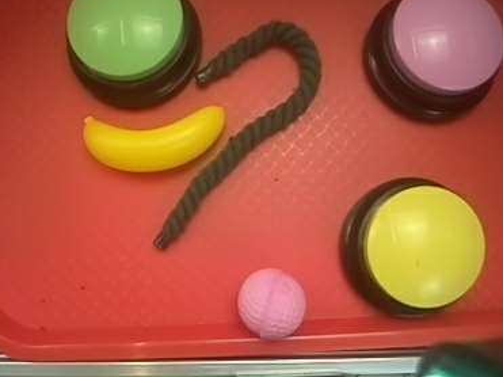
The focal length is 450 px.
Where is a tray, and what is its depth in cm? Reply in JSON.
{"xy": [15, 288], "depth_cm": 28.7}
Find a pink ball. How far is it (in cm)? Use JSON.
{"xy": [273, 303], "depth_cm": 25.8}
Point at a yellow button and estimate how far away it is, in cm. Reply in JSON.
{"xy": [423, 244], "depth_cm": 25.3}
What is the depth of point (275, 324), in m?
0.259
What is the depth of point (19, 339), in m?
0.275
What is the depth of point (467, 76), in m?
0.265
